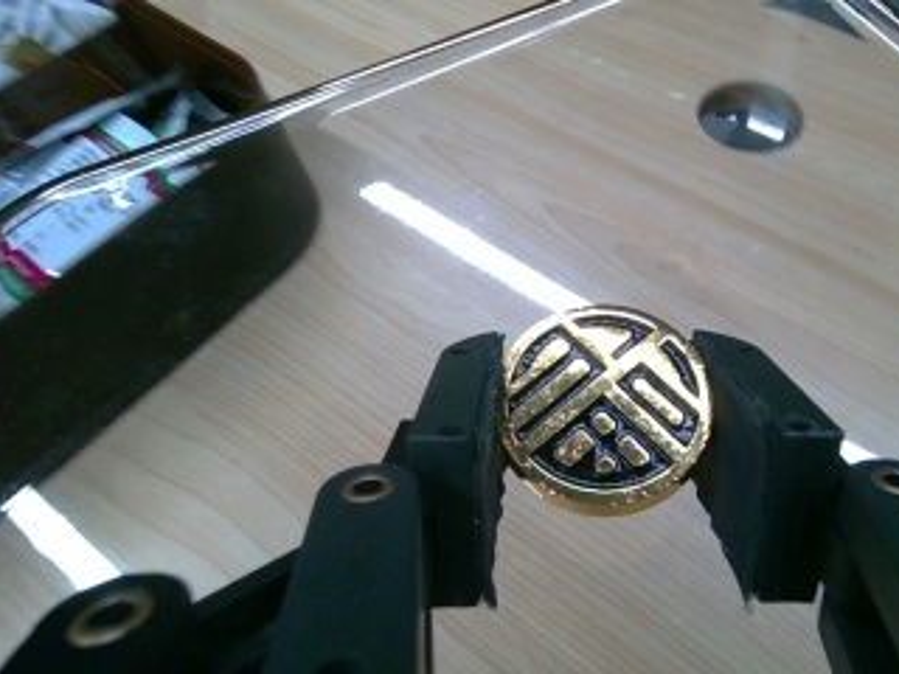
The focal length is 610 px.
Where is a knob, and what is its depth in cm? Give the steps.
Pixel: (748, 116)
Endpoints: (698, 117), (802, 117)
Size in the image = 802 − 698 = 104 px
Real size ≈ 4.9 cm
Distance from the camera = focal length × real size / size in the image = 610 × 4.9 / 104 = 28.7 cm
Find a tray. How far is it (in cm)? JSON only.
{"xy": [119, 254], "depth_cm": 19.8}
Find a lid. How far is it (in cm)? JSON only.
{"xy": [372, 296], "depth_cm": 25.3}
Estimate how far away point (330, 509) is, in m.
0.064
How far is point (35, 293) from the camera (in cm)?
18.3
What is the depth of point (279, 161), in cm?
23.6
